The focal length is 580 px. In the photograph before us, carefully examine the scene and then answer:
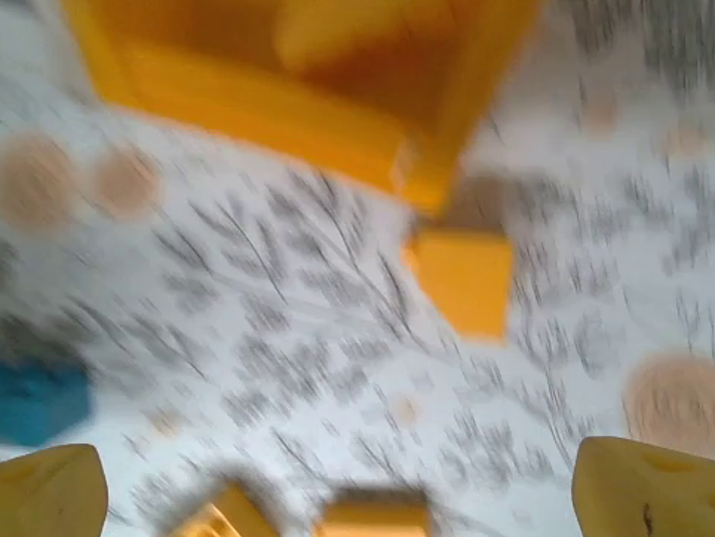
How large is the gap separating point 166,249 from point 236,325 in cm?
4.1

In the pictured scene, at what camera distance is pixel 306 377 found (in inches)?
8.77

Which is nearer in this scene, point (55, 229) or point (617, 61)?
point (617, 61)

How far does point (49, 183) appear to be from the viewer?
0.23 meters

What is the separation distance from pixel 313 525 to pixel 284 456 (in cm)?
3.0

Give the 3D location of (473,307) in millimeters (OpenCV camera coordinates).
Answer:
(36, 12, 181)

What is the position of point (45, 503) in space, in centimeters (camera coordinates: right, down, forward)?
(-4.2, 3.1, 7.6)

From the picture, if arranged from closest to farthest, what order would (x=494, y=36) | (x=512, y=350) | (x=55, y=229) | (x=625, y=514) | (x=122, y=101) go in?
(x=625, y=514), (x=494, y=36), (x=122, y=101), (x=512, y=350), (x=55, y=229)

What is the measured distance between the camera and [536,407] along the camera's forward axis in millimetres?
212

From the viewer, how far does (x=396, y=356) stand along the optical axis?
0.711 feet

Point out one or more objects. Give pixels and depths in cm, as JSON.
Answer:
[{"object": "orange bin", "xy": [269, 100], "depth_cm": 16.8}]

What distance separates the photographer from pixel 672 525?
0.233 feet

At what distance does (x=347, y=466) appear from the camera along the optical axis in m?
0.23

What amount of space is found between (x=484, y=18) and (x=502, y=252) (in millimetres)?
73

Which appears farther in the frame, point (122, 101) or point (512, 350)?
point (512, 350)

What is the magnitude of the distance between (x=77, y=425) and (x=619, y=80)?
238mm

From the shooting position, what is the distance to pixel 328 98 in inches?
6.49

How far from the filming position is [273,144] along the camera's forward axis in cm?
18.0
